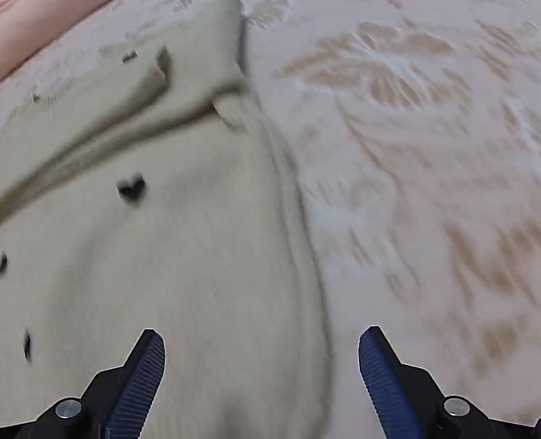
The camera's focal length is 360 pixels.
distance camera the spot at pixel (x=101, y=250)
Use inches. Just the number.
=> 8.8
distance camera the spot at pixel (x=453, y=59)
Use inches. Just the number.
=> 9.6
distance camera the spot at pixel (x=353, y=370)
Use inches. Just the number.
=> 5.9
distance camera the spot at pixel (x=507, y=395)
Use inches. Just the number.
=> 4.7
distance camera the spot at pixel (x=153, y=235)
Use inches. Just the number.
=> 8.5
distance camera the spot at pixel (x=24, y=58)
Use inches. Just the number.
=> 27.7
